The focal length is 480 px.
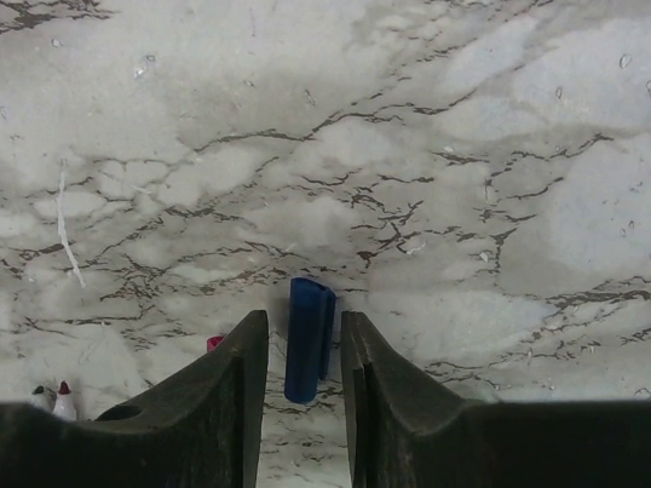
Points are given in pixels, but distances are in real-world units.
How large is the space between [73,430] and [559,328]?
149mm

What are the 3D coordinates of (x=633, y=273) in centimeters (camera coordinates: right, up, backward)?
(9.5, -0.9, -14.5)

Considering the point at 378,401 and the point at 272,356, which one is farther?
the point at 272,356

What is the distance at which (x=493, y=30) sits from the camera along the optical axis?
0.134m

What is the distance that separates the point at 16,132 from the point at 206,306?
0.082 m

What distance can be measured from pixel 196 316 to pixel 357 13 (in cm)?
10.7

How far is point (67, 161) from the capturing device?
154 mm

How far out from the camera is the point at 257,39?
14.0cm

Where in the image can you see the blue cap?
(307, 354)

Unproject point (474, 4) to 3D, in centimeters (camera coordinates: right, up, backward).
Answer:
(4.1, 6.6, -13.3)

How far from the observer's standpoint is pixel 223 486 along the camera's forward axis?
7.9 cm

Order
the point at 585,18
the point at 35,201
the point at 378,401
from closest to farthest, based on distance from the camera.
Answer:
the point at 378,401 < the point at 585,18 < the point at 35,201

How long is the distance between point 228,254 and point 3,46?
93 mm

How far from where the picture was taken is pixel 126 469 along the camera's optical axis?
0.047m

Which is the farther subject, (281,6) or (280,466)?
(280,466)

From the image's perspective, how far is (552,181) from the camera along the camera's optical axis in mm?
141

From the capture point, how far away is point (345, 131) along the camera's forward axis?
0.144 metres

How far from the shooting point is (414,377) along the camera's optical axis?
0.296ft
